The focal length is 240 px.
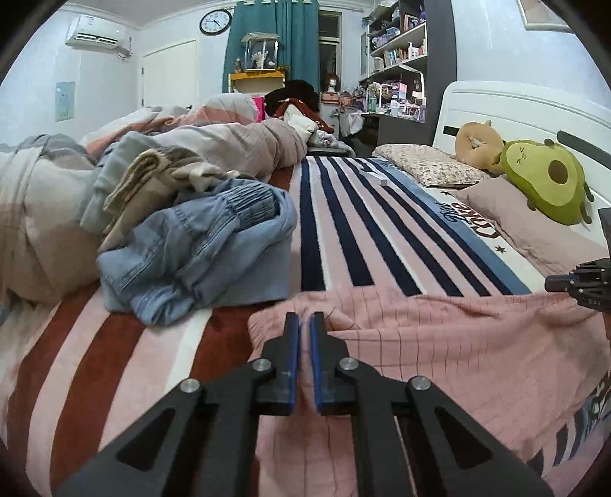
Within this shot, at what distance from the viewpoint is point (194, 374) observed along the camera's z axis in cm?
18.6

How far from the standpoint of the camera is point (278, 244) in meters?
0.288

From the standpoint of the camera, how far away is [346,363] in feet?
0.259

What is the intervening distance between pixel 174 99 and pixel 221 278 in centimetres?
320.1

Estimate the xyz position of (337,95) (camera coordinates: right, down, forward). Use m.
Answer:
(0.408, -1.958, 2.334)

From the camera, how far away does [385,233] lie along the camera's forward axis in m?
0.458

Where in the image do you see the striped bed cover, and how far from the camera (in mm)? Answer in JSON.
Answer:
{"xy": [363, 237], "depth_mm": 440}

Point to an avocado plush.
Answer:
(546, 180)

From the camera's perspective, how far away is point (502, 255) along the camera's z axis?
1.271 ft

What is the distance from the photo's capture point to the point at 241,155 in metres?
0.579

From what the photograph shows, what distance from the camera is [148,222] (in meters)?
0.226

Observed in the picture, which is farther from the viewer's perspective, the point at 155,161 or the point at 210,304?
the point at 210,304

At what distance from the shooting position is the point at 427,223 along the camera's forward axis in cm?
50.9

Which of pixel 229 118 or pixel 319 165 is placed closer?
pixel 229 118

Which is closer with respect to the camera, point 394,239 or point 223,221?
point 223,221

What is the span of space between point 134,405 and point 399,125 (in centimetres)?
163.0

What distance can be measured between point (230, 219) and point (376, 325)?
0.185 m

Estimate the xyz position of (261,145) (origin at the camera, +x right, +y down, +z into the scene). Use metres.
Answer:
(-0.123, -0.327, 0.622)

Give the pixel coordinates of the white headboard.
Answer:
(516, 107)

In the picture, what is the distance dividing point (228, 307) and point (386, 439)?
0.818ft
